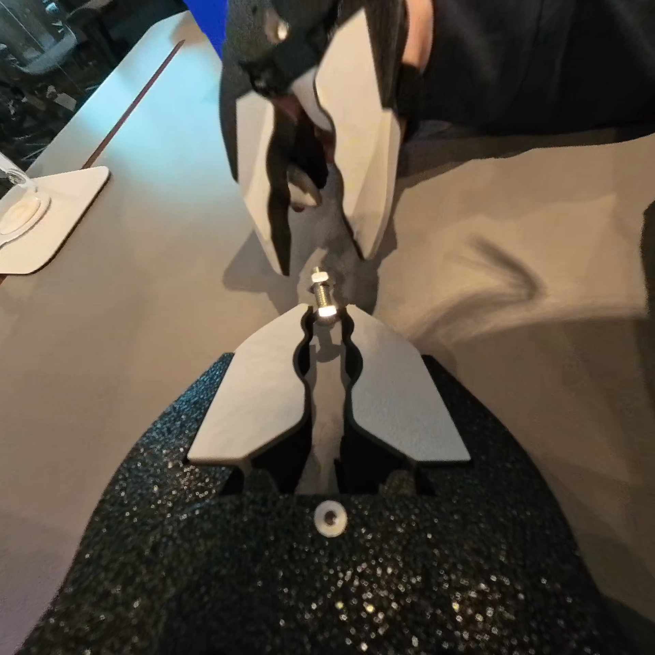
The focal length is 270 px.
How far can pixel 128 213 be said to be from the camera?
0.984 feet

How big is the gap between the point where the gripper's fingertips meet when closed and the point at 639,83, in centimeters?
20.9

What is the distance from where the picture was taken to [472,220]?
0.576 ft

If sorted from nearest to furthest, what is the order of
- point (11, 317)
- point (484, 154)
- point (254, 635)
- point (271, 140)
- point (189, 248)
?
point (254, 635)
point (271, 140)
point (484, 154)
point (189, 248)
point (11, 317)

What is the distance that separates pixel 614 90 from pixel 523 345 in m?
0.157

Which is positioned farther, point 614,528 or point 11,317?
point 11,317

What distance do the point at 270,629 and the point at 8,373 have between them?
0.339 m

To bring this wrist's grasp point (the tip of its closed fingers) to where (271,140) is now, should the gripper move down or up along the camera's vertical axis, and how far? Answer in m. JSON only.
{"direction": "up", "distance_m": 0.084}

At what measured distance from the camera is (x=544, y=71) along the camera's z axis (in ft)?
0.515

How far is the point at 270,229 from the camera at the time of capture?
14.0cm

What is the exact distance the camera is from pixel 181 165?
311 mm

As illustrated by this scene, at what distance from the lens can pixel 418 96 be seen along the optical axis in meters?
0.137

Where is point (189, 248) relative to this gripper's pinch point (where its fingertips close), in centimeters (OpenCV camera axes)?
(-12.3, -6.2, 10.0)

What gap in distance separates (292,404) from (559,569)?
0.061m

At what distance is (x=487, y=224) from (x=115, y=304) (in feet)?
0.972

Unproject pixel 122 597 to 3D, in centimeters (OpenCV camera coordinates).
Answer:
(-3.0, 4.0, 4.1)

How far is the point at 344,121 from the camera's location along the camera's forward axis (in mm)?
115

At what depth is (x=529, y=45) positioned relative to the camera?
0.151m

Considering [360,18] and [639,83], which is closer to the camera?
[360,18]

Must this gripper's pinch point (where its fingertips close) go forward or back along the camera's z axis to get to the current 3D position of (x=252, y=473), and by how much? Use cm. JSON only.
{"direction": "back", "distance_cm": 8.4}

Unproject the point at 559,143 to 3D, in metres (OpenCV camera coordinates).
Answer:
(0.153, -0.121, 0.181)

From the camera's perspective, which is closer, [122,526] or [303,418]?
[122,526]

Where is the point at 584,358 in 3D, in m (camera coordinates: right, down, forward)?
(0.119, 0.014, 0.128)

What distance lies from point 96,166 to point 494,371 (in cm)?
52.5

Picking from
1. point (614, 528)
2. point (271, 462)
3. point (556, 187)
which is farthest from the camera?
point (556, 187)

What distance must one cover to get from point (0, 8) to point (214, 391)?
3869 millimetres

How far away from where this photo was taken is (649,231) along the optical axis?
143 mm
